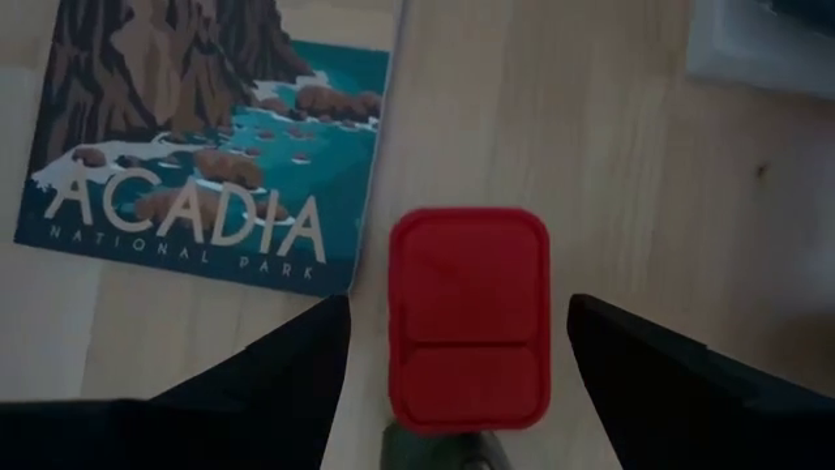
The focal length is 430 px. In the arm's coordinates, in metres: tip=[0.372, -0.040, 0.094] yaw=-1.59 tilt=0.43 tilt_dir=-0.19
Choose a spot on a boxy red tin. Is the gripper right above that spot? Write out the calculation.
Boxy red tin: at (470, 317)
Going straight down, the gripper lands at: (455, 304)
Offset right in the picture ≈ 0.004 m
Offset up in the picture ≈ -0.004 m
Picture right, in the arm's axes = (cos(yaw), sin(yaw)) = (cos(-1.59), sin(-1.59)) = (-0.019, -1.000)
Picture up, in the arm's axes = (-sin(yaw), cos(yaw)) = (1.000, -0.019)
Move = offset right × picture right + offset up × picture up = 0.004 × (-0.019, -1.000) + (-0.004) × (1.000, -0.019) = (-0.004, -0.004) m
Goal = tip + move = (0.372, -0.040) + (-0.004, -0.004) = (0.368, -0.044) m
Distance to move = √((-0.004)² + (-0.004)²) = 0.006 m
Lined up (within 0.02 m)? 0.006 < 0.02, so yes
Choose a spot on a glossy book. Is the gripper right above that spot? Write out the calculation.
Glossy book: at (209, 144)
Going straight down, the gripper lands at: (455, 304)
Offset right in the picture ≈ -0.100 m
Offset up in the picture ≈ 0.065 m
Picture right, in the arm's axes = (cos(yaw), sin(yaw)) = (cos(-1.59), sin(-1.59)) = (-0.019, -1.000)
Picture up, in the arm's axes = (-sin(yaw), cos(yaw)) = (1.000, -0.019)
Move = offset right × picture right + offset up × picture up = -0.100 × (-0.019, -1.000) + 0.065 × (1.000, -0.019) = (0.067, 0.099) m
Goal = tip + move = (0.372, -0.040) + (0.067, 0.099) = (0.439, 0.059) m
Distance to move = √(0.067² + 0.099²) = 0.120 m
Lined up (within 0.02 m)? 0.120 ≥ 0.02, so no
